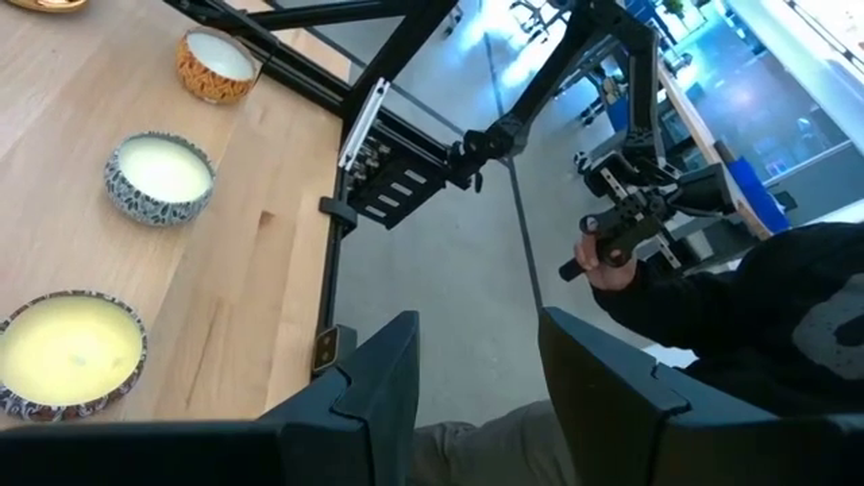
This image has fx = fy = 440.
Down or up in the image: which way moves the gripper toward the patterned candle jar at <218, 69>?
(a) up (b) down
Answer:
(a) up
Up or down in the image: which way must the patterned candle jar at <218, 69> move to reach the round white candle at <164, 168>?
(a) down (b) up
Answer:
(a) down
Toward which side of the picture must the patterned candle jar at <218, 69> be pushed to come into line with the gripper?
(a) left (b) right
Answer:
(b) right
